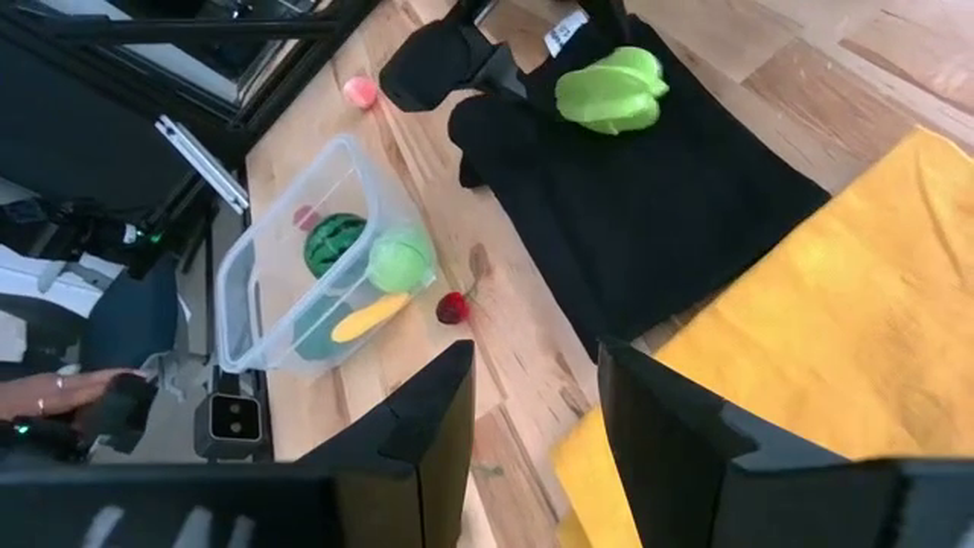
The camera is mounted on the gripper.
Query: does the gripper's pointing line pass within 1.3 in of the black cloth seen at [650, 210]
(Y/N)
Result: N
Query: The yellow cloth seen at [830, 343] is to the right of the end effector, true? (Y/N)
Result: Y
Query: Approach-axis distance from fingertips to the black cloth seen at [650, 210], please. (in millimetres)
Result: Around 179 mm forward.
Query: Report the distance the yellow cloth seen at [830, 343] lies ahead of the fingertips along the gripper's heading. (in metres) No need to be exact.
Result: Approx. 0.09 m.
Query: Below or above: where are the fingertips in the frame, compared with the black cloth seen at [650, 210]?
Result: The fingertips appear below the black cloth seen at [650, 210] in the frame.
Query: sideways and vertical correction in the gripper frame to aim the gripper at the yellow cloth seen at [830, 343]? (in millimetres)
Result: It's 132 mm right and 45 mm down in the gripper's frame.
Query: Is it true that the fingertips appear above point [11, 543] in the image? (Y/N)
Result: Y.
